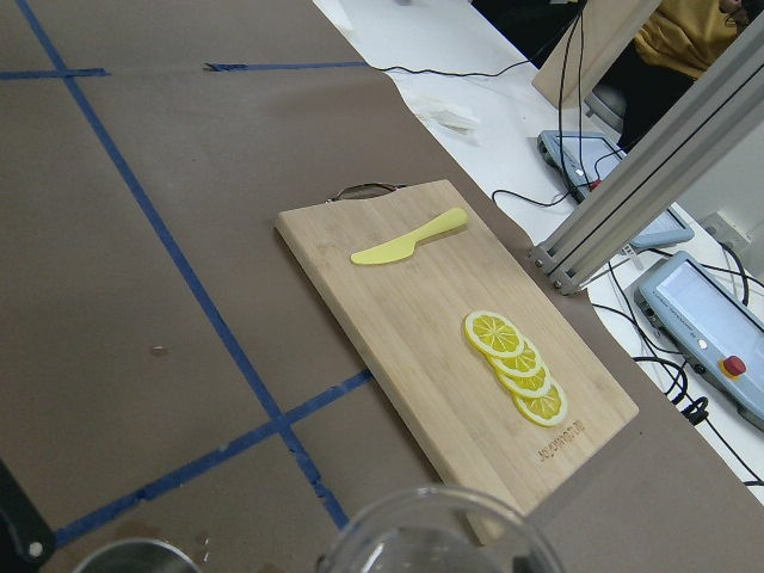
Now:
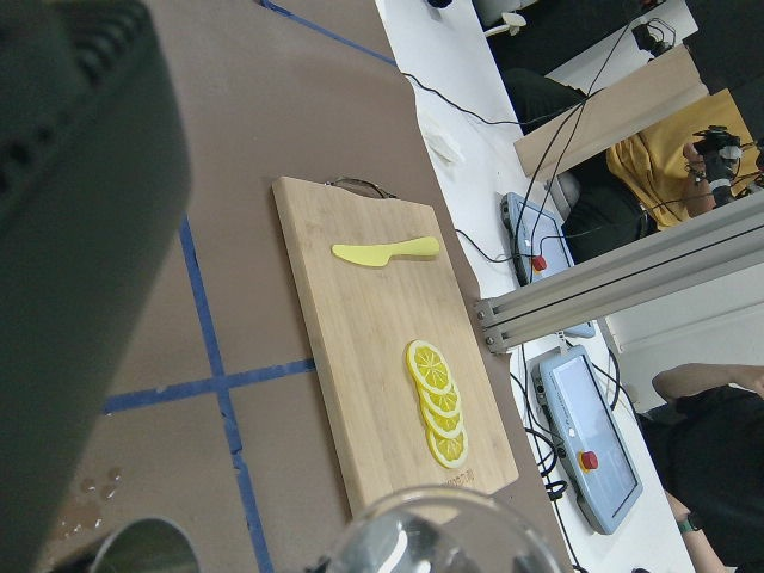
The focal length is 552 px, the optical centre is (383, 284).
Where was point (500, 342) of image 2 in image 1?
[569, 281]
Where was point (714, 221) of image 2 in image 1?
[732, 61]
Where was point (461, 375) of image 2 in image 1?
[534, 330]
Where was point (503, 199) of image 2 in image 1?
[538, 141]
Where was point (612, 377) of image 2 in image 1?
[735, 271]
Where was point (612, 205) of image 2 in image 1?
[665, 96]
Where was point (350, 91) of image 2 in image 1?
[327, 108]
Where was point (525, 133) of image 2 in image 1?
[539, 66]
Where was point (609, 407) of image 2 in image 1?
[741, 303]
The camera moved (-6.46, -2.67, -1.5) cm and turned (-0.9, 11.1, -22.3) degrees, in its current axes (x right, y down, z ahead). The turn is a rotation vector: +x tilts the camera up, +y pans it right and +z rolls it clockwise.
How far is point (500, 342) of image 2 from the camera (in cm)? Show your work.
Match in image 1: (569, 281)
Lens distortion: small
Without the rotation = (569, 281) rotated by (0.9, -11.1, 22.3) degrees = (448, 321)
Shift in x = 448 - 500 = -52 px
Pixels from centre = 448 - 383 = 65 px
Depth = (focal length · move right - pixels from centre · move ahead) / shift = (552 · (-6.46) - 65 · (-1.5)) / (-52) = (-3565.92 - (-97.5)) / (-52) = -3468.42 / (-52) = 66.7 cm
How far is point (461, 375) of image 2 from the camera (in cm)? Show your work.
Match in image 1: (534, 330)
Lens distortion: small
Without the rotation = (534, 330) rotated by (0.9, -11.1, 22.3) degrees = (400, 352)
Shift in x = 400 - 461 = -61 px
Pixels from centre = 400 - 383 = 17 px
Depth = (focal length · move right - pixels from centre · move ahead) / shift = (552 · (-6.46) - 17 · (-1.5)) / (-61) = (-3565.92 - (-25.5)) / (-61) = -3540.42 / (-61) = 58.0 cm
